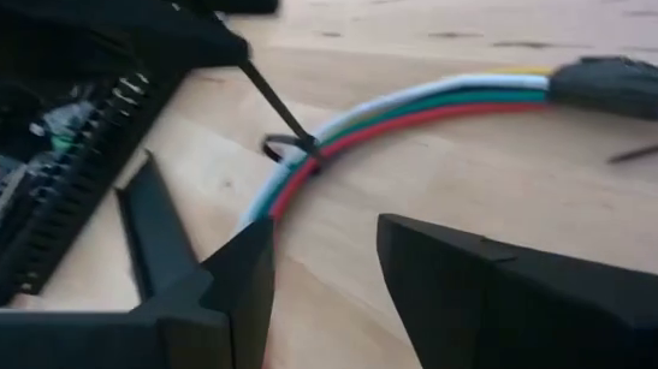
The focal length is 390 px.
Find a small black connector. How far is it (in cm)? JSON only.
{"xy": [617, 85], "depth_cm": 13.1}
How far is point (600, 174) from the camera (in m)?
0.138
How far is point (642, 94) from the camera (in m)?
0.126
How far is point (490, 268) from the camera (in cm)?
6.2
